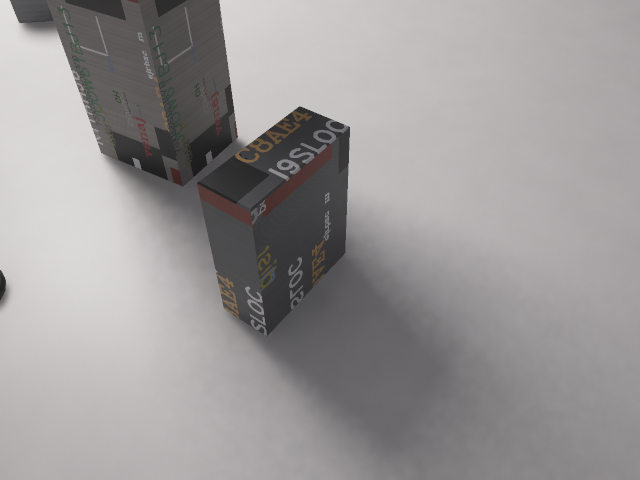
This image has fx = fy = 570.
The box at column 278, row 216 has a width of 0.093 metres.
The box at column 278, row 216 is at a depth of 0.244 metres.
